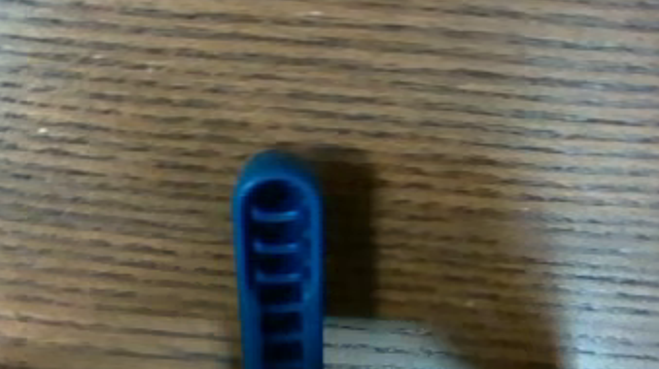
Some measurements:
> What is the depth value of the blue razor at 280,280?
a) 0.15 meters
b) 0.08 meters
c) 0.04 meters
b)
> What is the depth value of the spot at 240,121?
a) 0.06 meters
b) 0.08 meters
b)
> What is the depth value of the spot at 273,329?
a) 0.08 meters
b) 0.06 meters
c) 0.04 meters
a)
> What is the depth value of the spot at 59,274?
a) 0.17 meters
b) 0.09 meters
b)
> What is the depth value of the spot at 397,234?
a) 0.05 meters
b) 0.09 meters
b)
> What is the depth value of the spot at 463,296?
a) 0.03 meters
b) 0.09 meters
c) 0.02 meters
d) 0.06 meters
b)
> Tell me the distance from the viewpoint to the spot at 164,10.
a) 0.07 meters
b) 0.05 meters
a)
